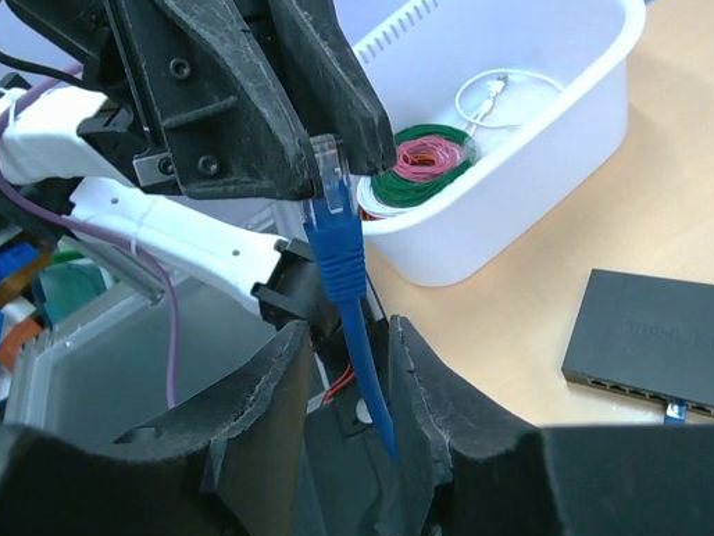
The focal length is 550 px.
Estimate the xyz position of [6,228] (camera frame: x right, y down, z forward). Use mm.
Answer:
(-1421, -161, 2230)

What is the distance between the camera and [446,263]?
0.524m

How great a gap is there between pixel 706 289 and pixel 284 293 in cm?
33.9

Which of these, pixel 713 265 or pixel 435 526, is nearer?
pixel 435 526

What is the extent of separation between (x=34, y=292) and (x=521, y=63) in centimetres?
206.9

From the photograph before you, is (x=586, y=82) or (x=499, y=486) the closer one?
(x=499, y=486)

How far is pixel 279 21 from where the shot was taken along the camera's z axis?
5.87 inches

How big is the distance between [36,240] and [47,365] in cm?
159.9

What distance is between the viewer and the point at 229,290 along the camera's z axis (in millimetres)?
494

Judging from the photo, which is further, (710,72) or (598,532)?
(710,72)

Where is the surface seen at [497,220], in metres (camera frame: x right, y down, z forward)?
(0.131, -0.045, 0.508)

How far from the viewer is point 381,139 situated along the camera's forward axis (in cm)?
12.0

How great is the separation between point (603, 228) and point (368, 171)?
458 millimetres

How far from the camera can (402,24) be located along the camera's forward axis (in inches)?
24.60

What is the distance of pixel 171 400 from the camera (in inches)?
25.38

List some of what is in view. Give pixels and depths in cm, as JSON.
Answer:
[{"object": "white basket", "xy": [546, 186], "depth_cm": 51.7}, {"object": "switch", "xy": [692, 346], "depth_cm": 40.3}]

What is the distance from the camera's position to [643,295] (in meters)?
0.442

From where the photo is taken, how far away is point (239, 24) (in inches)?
5.18
